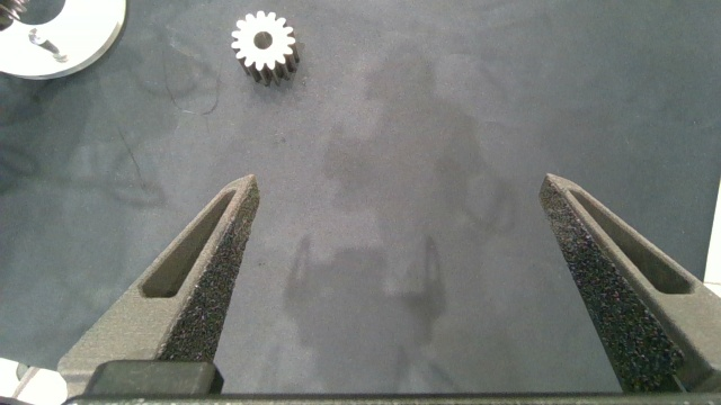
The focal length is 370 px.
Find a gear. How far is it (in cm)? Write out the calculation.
Location: (266, 55)
Opposite edges: (237, 54), (295, 41)
Size in pixels = √((295 − 237)² + (54 − 41)²) = 59 px
True size ≈ 4.7 cm
Depth = focal length × true size / size in pixels = 370 × 4.7 / 59 = 29.5 cm
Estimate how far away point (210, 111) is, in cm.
31.1
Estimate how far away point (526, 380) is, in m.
0.299
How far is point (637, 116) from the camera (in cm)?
32.9
